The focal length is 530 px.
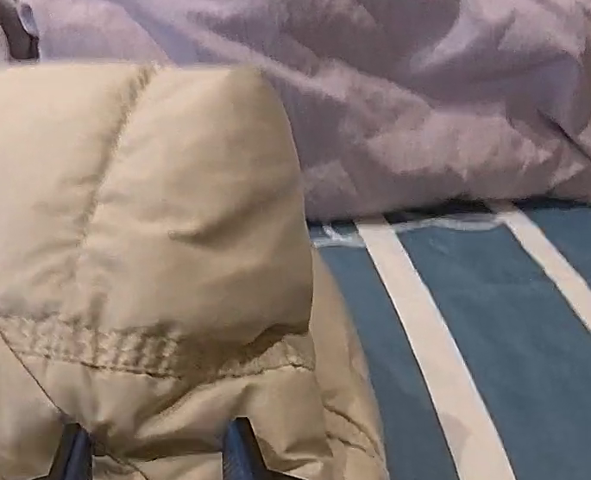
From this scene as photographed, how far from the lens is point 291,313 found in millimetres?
131

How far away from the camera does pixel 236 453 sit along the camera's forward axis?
0.10m

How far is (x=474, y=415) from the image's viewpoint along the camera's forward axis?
257mm

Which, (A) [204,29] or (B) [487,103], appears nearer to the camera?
(A) [204,29]

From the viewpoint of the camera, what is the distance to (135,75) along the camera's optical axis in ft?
0.48

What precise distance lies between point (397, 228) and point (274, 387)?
32.3 cm

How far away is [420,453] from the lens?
0.24 m

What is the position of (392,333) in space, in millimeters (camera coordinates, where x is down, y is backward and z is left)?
(54, -317, -60)

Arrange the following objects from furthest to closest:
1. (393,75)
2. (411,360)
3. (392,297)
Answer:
(393,75) > (392,297) > (411,360)

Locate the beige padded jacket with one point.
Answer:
(55, 280)

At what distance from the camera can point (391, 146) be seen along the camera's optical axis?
41.1 centimetres

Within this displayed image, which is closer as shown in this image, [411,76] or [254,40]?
[254,40]

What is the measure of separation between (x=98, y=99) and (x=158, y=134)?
25 mm

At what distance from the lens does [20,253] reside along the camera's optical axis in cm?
11.8

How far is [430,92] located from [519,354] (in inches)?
8.93

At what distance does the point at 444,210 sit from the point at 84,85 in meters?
0.36

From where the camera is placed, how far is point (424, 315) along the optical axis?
1.083 feet

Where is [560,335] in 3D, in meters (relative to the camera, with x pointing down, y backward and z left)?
(0.054, -0.310, -0.175)
